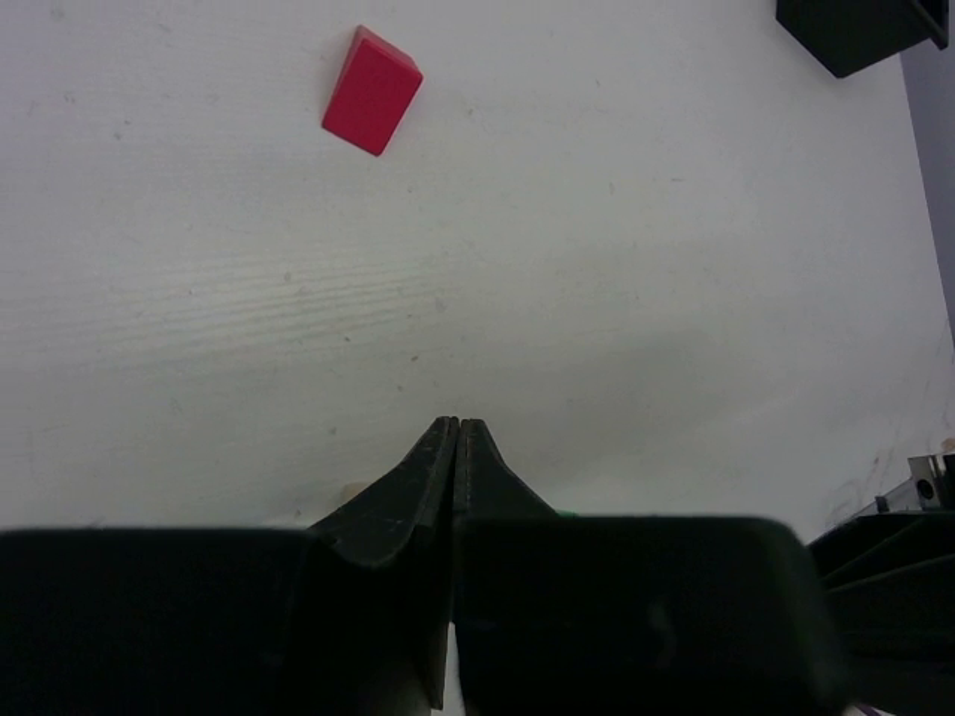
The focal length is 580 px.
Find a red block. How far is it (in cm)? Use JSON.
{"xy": [379, 81], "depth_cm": 24.9}
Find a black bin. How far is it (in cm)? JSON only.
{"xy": [846, 33], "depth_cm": 47.3}
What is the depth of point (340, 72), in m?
0.260
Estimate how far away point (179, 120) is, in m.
0.225
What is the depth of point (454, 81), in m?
0.298
